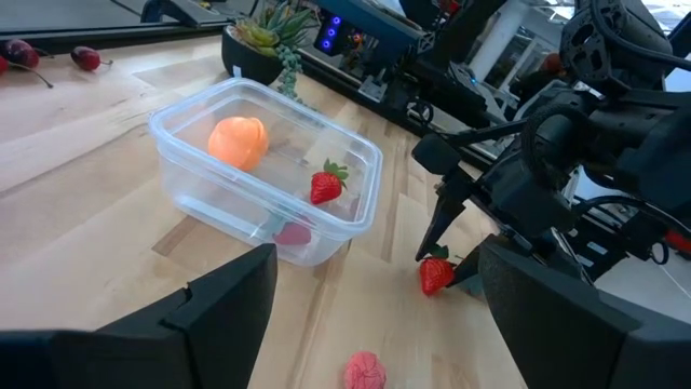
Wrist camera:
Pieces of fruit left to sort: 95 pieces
<question>So how far is the strawberry seen at (326, 185) from the spot at (591, 298) (centimetres)? A rough figure will do. Use a full sentence.</question>
<answer>Measured in 3D, the distance from the strawberry seen at (326, 185) to the spot at (591, 298) is 27 cm.</answer>
<question>What depth would a depth sensor at the camera report for the strawberry seen at (326, 185) (centimetres)? A rough figure will do. Use a full sentence.</question>
<answer>From the lens, the strawberry seen at (326, 185) is about 33 cm away.</answer>
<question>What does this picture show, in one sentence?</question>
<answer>A black robot gripper holds a strawberry next to a clear plastic container of fruit-like items on a wooden table.</answer>
<question>How far back from the spot at (591, 298) is the spot at (662, 236) along the optical axis (centimetres)? A rough figure will do. Use a full sentence.</question>
<answer>From the camera, the spot at (662, 236) is more distant than the spot at (591, 298) by 65 cm.</answer>
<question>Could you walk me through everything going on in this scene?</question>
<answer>A black robot arm on the right is holding a strawberry in its gripper above a light wooden table. Beside it is a clear plastic container with an orange, rounded fruit-like object and another strawberry inside, while a bumpy pinkish-red object sits near the front. Some dark red cherries and a potted succulent are toward the back, with more equipment behind them.</answer>
<question>Estimate how far from the lens the round orange fruit seen at (238, 142) is. Measure in centimetres. A rough figure will do. Use a full sentence.</question>
<answer>The round orange fruit seen at (238, 142) appears at a camera distance of 31 cm.</answer>
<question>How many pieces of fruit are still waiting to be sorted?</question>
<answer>95 pieces</answer>
